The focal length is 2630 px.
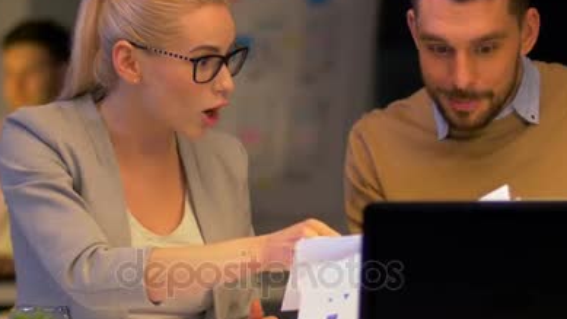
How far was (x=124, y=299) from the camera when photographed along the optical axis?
4401mm

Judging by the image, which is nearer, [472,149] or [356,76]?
[472,149]

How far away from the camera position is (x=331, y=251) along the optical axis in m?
3.87

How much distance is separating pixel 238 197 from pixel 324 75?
6147 millimetres

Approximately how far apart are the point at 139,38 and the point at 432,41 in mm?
598

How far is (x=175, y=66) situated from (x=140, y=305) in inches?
23.1

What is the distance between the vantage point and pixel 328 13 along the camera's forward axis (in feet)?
36.8

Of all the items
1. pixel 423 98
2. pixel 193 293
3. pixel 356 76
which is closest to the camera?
pixel 193 293

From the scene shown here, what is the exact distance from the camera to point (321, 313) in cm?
401

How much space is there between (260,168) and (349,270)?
755 cm

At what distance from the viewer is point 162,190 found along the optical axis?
5.01 m

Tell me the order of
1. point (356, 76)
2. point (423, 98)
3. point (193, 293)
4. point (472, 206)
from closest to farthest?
point (472, 206) < point (193, 293) < point (423, 98) < point (356, 76)

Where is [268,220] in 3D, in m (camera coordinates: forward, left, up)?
(11.59, 0.06, -0.27)

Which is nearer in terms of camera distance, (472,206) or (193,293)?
(472,206)

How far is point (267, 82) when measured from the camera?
1138cm

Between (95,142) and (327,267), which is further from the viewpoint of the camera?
(95,142)

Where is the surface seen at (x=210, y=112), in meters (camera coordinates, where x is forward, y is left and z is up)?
(4.86, 0.13, 0.09)

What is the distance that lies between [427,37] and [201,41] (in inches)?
19.8

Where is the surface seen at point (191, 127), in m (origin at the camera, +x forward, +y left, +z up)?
(4.86, 0.17, 0.06)

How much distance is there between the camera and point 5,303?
28.0 feet

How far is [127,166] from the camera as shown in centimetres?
495

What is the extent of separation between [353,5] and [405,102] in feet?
18.8

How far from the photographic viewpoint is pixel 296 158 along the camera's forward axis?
449 inches
